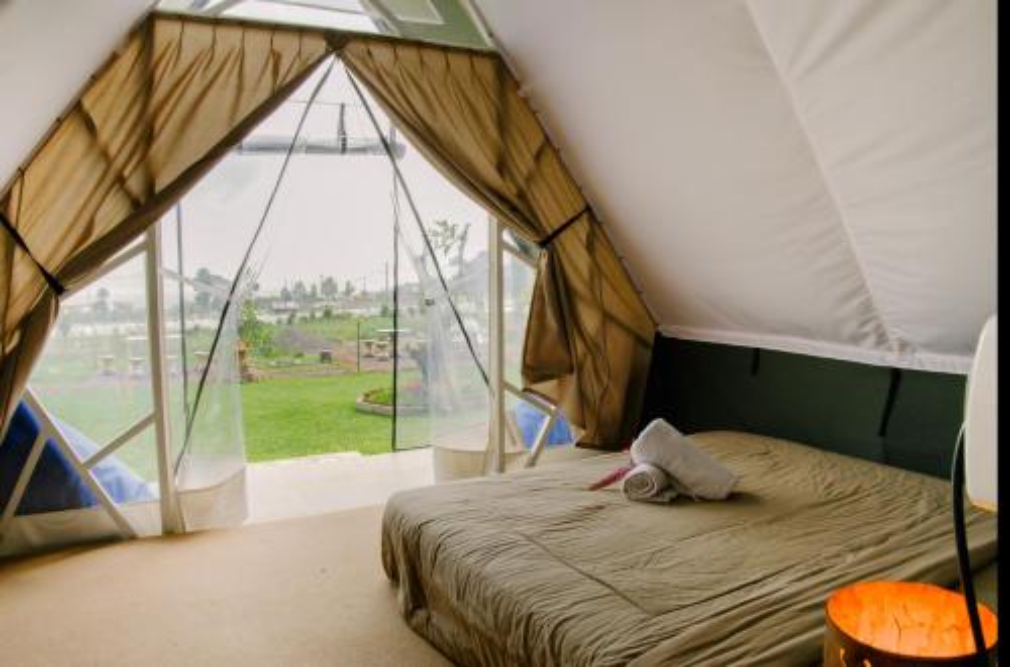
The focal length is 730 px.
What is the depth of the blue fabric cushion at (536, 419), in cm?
394.7
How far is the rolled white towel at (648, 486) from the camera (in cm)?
245.5
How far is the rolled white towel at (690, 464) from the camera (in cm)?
248.4
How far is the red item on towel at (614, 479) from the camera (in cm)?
262.1
